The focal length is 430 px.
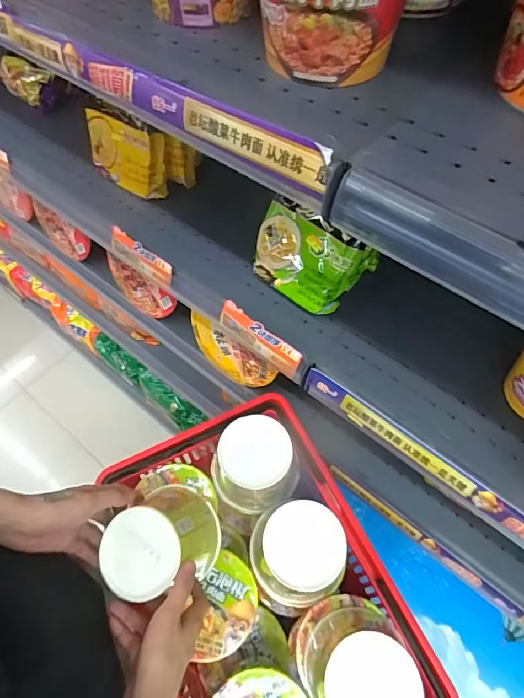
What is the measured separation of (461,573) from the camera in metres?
0.639

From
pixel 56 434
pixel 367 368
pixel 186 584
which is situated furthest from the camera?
pixel 56 434

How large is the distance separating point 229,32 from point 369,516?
2.627 feet

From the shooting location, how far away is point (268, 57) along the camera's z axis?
352 mm

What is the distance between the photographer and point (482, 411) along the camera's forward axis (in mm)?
504

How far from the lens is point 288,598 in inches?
23.09

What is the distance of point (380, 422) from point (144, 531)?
30.9cm

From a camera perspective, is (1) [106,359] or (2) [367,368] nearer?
(2) [367,368]

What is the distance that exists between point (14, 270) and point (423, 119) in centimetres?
143.8

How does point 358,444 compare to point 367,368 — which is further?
point 358,444

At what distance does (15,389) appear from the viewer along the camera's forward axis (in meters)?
1.581

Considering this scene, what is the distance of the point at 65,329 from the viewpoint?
1.381 metres

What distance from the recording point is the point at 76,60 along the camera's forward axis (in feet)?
1.292

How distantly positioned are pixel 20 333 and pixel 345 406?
152.3 cm

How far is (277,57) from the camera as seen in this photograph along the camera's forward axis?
0.343 m

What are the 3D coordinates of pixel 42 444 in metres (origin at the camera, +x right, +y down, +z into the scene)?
(-0.757, 0.331, 1.491)

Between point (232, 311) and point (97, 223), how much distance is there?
0.277 meters

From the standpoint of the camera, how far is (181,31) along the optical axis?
39.8cm

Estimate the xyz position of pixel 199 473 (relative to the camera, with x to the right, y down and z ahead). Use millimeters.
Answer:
(-97, 195, 673)

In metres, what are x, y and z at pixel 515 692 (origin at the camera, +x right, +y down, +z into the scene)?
(0.410, 0.556, 0.698)

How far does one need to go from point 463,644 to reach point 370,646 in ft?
1.266

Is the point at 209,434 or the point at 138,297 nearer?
the point at 209,434

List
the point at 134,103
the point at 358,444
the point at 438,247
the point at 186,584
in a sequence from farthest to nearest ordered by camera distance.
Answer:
the point at 358,444
the point at 186,584
the point at 134,103
the point at 438,247
